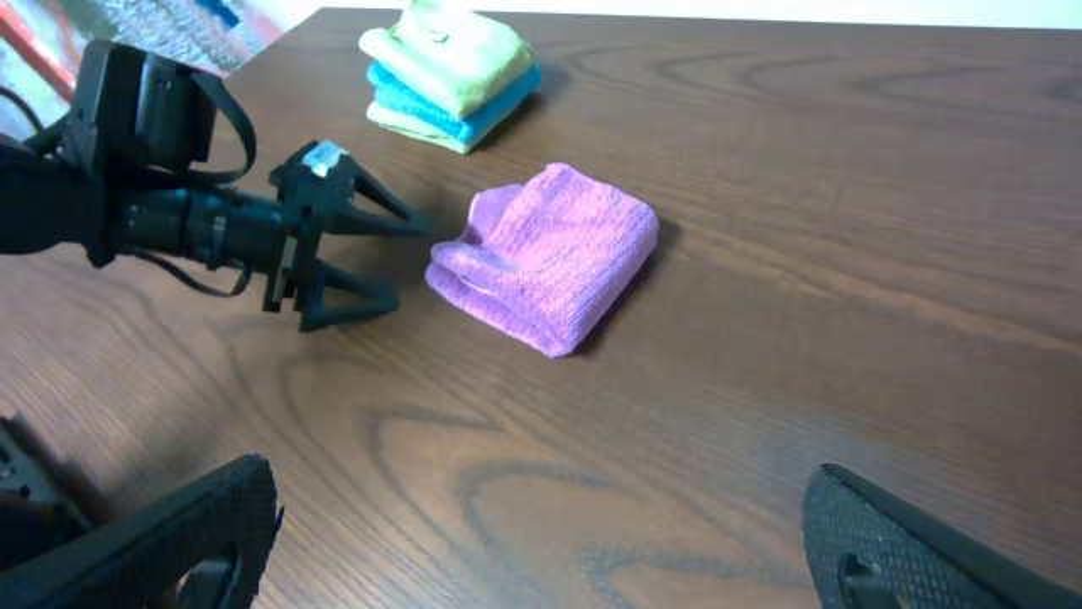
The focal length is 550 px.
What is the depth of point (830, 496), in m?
0.087
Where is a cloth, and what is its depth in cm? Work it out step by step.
Location: (543, 261)
Edge pixels: (486, 321), (595, 181)
Apparent size = √((595 − 486)² + (321 − 181)²) = 177 px
Actual size ≈ 13.9 cm
Distance from the camera = focal length × actual size ÷ apparent size = 550 × 13.9 ÷ 177 = 43.2 cm
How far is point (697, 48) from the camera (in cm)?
59.2
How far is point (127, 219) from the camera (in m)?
0.335
